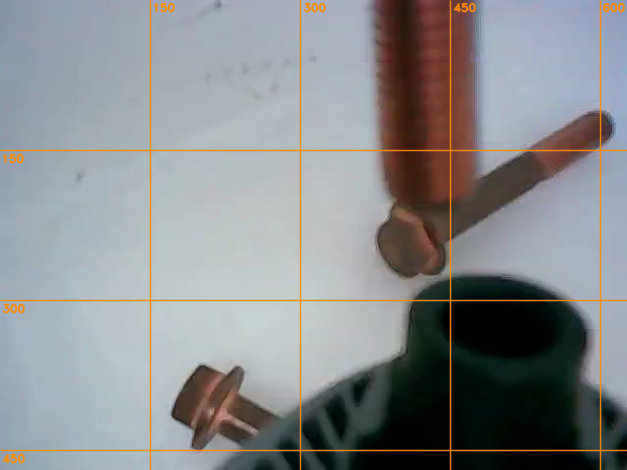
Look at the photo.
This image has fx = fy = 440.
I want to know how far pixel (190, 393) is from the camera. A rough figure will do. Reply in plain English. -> Pixel (190, 393) has a depth from the camera of 101 millimetres.
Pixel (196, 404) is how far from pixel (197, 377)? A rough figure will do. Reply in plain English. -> From pixel (197, 377) to pixel (196, 404) it is 6 millimetres.
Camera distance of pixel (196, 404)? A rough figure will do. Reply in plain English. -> Pixel (196, 404) lies at roughly 100 millimetres from the camera.
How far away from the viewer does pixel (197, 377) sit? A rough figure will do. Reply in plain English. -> The distance from the camera to pixel (197, 377) is 103 millimetres.
